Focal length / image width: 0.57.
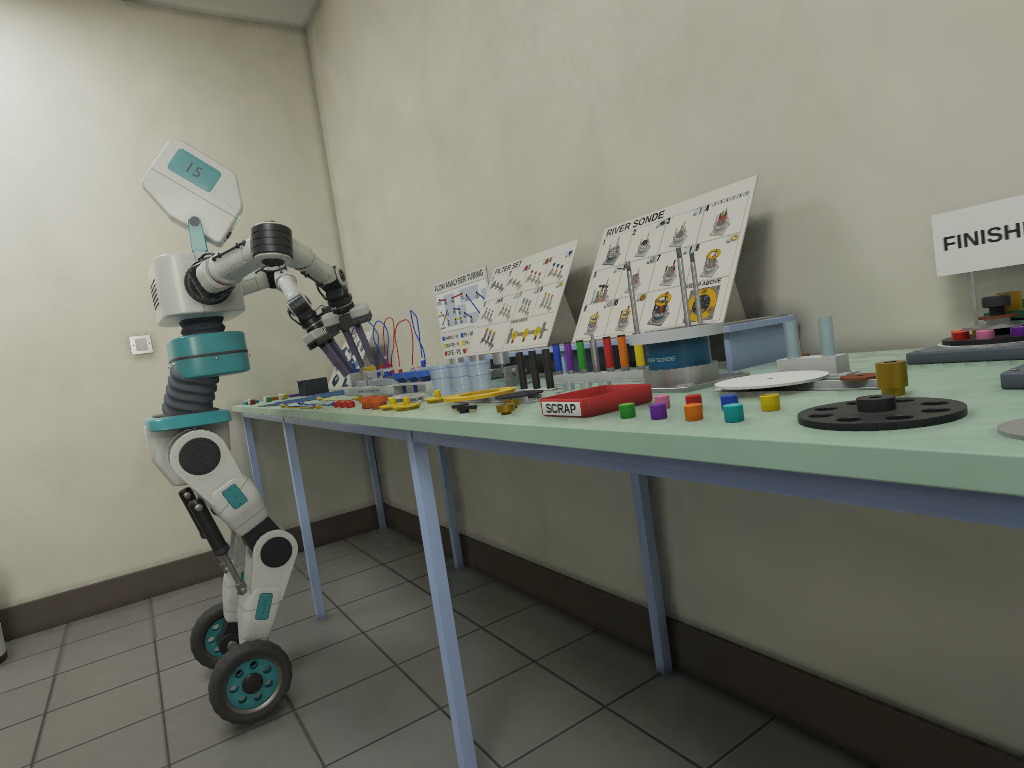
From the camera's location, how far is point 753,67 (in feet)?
3.763

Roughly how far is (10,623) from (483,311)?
7.823ft

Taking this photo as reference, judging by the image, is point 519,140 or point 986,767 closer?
point 986,767

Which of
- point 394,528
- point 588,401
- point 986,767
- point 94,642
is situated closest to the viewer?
point 588,401

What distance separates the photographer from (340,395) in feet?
7.702

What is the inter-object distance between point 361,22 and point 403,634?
2.477 meters

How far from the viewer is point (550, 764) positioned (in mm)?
1286

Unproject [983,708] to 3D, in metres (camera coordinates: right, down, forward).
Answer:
(0.781, 0.537, 0.992)

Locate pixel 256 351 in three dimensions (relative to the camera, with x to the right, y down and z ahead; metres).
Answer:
(-1.279, -0.163, 3.000)

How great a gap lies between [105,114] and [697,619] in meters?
3.134

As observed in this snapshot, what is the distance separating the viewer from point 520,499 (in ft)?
6.931

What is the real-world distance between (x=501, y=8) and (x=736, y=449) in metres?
1.726

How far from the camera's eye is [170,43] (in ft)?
9.269

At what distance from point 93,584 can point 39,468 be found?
550 millimetres

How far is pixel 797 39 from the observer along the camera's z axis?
107.0cm

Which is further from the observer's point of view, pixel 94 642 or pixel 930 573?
pixel 94 642

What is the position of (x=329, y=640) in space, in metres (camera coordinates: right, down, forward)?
(-0.618, 0.869, 2.031)

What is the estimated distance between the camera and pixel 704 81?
48.81 inches

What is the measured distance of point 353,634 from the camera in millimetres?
2050

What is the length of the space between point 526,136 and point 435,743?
1626 millimetres

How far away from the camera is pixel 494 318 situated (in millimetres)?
1766

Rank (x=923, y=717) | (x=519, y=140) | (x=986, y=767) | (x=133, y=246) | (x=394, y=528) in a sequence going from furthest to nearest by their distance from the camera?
(x=394, y=528) > (x=133, y=246) > (x=519, y=140) > (x=923, y=717) > (x=986, y=767)

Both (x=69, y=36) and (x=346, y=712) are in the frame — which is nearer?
(x=346, y=712)
